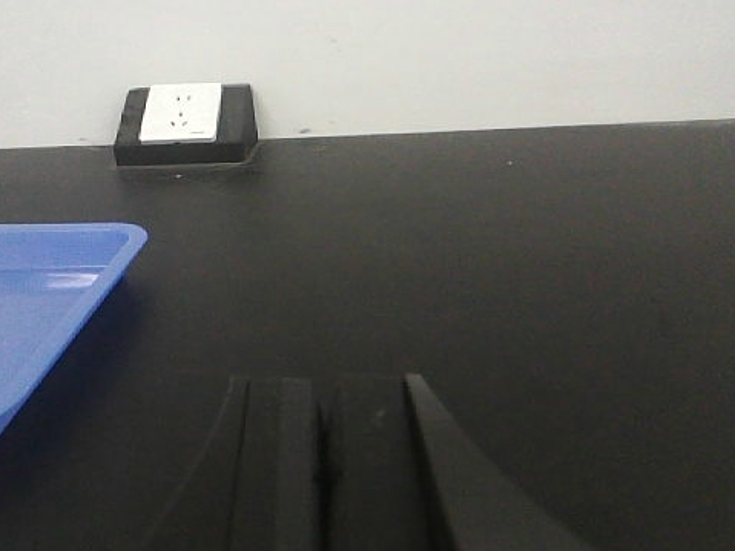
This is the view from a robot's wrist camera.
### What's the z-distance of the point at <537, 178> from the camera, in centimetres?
71.9 cm, roughly.

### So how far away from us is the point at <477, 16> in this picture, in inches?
I'd estimate 32.8 in.

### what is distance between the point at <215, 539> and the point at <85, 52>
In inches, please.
~35.2 in

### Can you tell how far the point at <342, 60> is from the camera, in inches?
I'd say 33.9 in.

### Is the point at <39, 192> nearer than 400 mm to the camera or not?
No.

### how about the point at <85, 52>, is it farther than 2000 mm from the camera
No.

